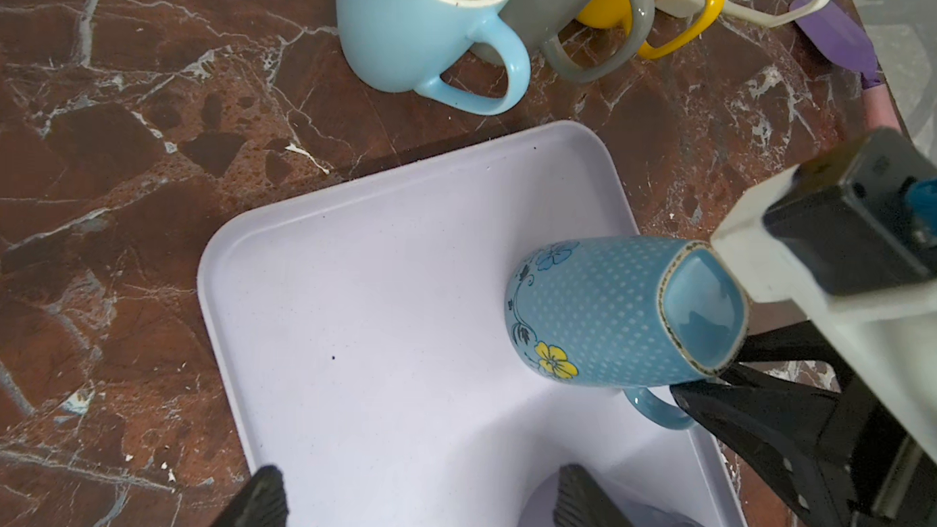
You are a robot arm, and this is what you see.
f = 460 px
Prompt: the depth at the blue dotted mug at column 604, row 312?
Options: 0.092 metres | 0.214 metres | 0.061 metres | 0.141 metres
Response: 0.214 metres

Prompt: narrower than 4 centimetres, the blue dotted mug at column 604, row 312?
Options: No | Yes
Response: No

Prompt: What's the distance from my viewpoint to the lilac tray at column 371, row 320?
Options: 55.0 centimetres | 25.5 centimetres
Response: 25.5 centimetres

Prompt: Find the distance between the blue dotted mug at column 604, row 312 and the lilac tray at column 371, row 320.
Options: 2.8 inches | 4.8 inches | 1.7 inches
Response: 4.8 inches

